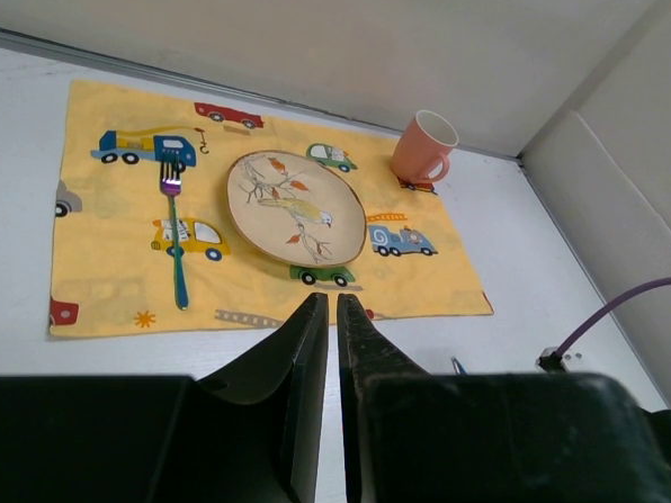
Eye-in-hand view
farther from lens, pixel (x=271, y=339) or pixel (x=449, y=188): Pixel (x=449, y=188)
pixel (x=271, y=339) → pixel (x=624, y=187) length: 95.1 centimetres
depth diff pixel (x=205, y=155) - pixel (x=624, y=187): -25.0 centimetres
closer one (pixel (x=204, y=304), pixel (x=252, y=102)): Pixel (x=204, y=304)
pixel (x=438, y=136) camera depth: 72.6 centimetres
